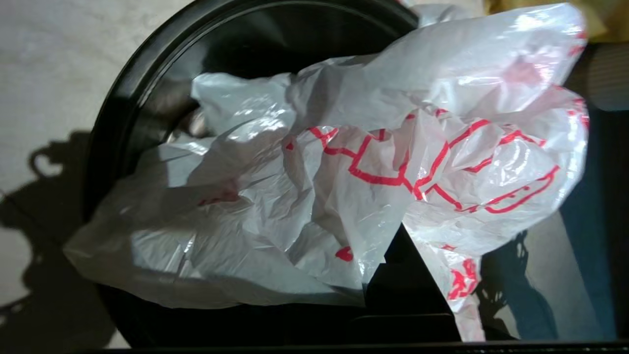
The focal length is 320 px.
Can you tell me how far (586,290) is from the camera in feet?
2.75

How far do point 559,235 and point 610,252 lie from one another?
0.24 m

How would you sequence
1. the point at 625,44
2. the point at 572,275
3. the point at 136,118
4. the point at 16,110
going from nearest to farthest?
the point at 136,118, the point at 16,110, the point at 625,44, the point at 572,275

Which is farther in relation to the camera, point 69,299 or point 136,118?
point 69,299

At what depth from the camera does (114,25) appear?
13.98 inches

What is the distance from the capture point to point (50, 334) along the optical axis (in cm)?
35.9

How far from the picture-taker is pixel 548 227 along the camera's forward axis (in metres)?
0.75

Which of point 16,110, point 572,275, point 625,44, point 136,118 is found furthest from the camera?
point 572,275

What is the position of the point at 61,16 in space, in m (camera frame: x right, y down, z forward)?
(-0.264, -0.173, 0.331)

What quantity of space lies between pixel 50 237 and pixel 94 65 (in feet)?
0.65

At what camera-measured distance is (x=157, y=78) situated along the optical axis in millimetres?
208

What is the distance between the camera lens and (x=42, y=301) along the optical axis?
35.3cm

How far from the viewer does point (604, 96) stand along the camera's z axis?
57.3 centimetres

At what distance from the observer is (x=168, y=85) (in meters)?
0.22

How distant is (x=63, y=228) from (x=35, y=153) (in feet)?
0.28

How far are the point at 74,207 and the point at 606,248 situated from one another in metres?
1.19

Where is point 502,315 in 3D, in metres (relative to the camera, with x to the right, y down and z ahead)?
(0.420, 0.295, 0.701)

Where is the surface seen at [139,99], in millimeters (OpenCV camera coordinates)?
(-113, -54, 206)

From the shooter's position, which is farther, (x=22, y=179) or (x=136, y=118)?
(x=22, y=179)

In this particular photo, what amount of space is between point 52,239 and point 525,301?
0.90 meters

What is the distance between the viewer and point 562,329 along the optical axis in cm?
80.5

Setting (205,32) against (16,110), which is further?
(16,110)

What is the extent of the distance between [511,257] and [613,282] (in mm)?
464
